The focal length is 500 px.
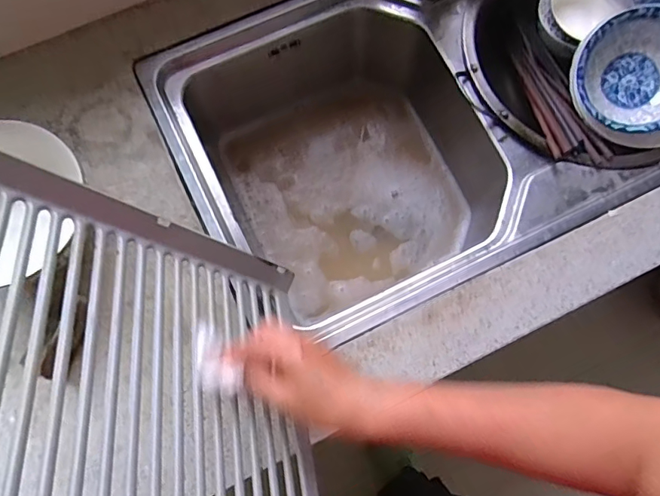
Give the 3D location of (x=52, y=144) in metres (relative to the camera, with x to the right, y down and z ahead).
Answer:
(-0.277, -0.103, 0.521)

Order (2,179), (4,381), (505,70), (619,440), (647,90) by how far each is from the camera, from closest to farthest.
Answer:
(619,440)
(2,179)
(4,381)
(647,90)
(505,70)

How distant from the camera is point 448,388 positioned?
1.270ft

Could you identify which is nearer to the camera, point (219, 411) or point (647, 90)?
point (219, 411)

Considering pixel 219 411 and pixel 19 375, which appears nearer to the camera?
pixel 219 411

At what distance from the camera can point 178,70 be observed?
0.639 metres

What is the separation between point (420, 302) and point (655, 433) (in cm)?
26.7

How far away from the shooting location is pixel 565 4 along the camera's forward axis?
0.745m

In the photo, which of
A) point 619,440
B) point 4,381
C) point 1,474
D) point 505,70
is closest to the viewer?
point 619,440

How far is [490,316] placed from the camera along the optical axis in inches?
21.64

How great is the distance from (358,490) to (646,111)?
0.980 m

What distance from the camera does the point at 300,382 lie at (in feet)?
1.321

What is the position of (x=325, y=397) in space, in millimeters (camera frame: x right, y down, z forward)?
(-2, 118, 394)

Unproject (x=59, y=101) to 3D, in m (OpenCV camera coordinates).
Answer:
(-0.323, -0.175, 0.623)

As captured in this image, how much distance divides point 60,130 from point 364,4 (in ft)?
1.353

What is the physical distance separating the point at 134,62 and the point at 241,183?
0.218 m

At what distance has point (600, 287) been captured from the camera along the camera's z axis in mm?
558

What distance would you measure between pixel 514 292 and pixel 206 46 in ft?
1.579

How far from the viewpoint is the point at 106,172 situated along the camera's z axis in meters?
0.600

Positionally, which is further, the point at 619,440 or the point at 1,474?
the point at 1,474

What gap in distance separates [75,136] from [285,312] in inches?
12.69

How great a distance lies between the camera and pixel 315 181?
779 mm

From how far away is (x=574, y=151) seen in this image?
0.606m
